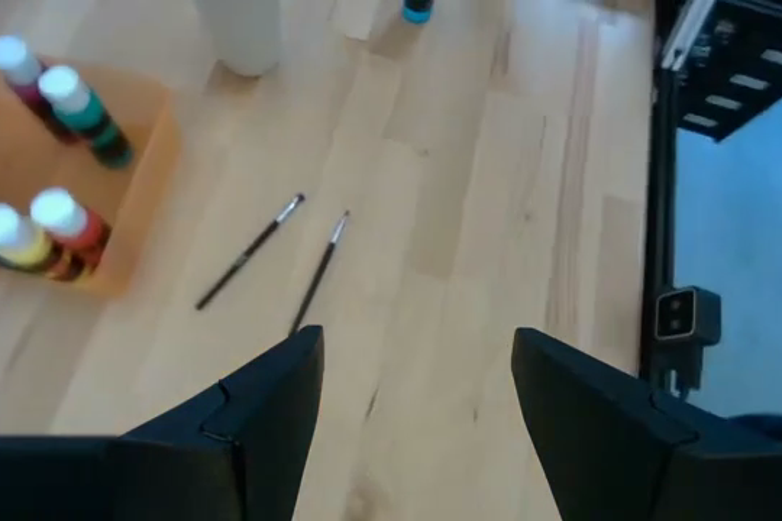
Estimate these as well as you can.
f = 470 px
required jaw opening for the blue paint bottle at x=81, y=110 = 0.031 metres
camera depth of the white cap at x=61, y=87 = 0.343 metres
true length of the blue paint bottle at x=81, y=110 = 0.099 metres
